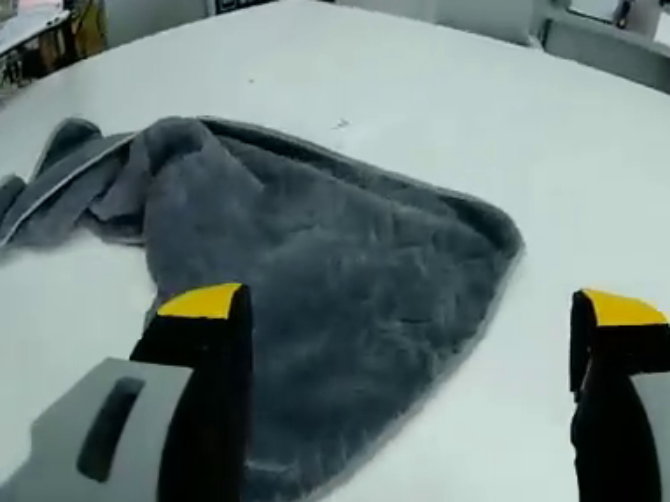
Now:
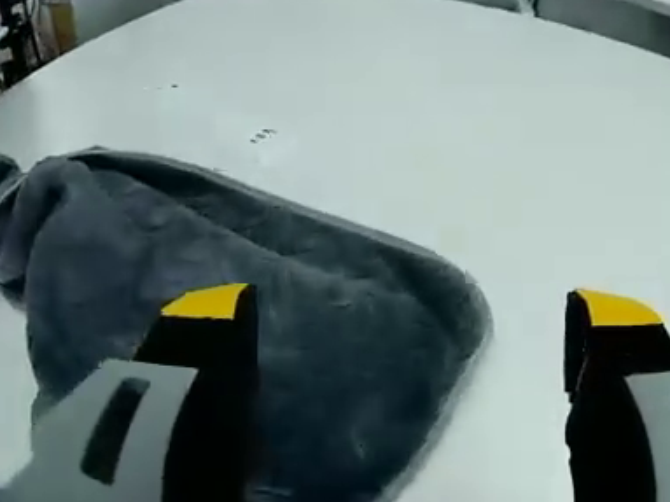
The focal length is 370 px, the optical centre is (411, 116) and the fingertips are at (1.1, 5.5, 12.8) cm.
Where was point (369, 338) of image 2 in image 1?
[441, 254]
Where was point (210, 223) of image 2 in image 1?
[325, 173]
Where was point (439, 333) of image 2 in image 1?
[490, 247]
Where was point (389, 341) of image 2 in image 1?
[454, 256]
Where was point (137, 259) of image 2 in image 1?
[258, 200]
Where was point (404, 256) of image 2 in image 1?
[462, 202]
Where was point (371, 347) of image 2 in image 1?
[442, 260]
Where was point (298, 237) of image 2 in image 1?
[387, 189]
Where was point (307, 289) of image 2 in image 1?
[403, 220]
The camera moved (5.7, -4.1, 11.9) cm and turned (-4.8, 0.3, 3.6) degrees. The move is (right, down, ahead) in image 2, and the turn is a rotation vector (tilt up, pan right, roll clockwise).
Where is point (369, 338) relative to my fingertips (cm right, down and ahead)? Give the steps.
Same point in image 1: (441, 254)
Lens distortion: too large to triangulate
Estimated depth ≈ 18.1 cm
Right of the camera ≈ -2.3 cm
Down from the camera ≈ 12.5 cm
From the fingertips = (right, down, depth) - fingertips = (-2.3, 12.5, 18.1) - (1.1, 5.5, 12.8) = (-3.4, 7.0, 5.3) cm
Is that point where the fingertips would close? no
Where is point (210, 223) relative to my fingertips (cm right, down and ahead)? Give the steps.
Same point in image 1: (325, 173)
Lens distortion: too large to triangulate
Estimated depth ≈ 22.5 cm
Right of the camera ≈ -14.1 cm
Down from the camera ≈ 7.5 cm
From the fingertips = (right, down, depth) - fingertips = (-14.1, 7.5, 22.5) - (1.1, 5.5, 12.8) = (-15.2, 2.0, 9.7) cm
Is that point where the fingertips would close? no
